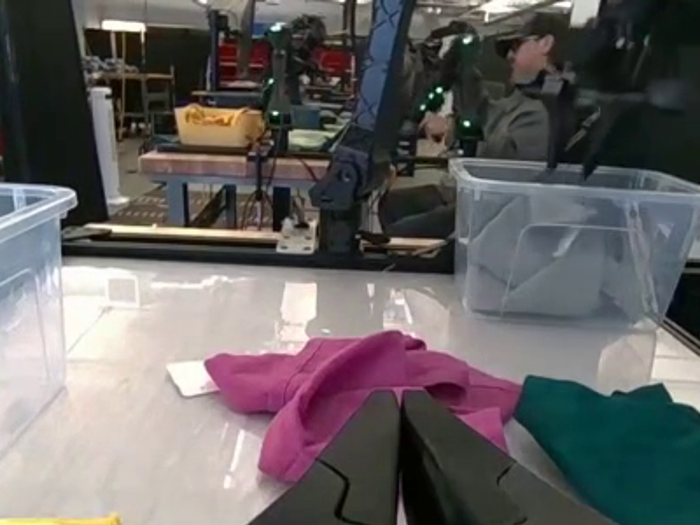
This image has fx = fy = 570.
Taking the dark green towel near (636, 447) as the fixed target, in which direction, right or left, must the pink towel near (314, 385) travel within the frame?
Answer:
Right.
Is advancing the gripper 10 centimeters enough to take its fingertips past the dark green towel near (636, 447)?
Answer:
No.
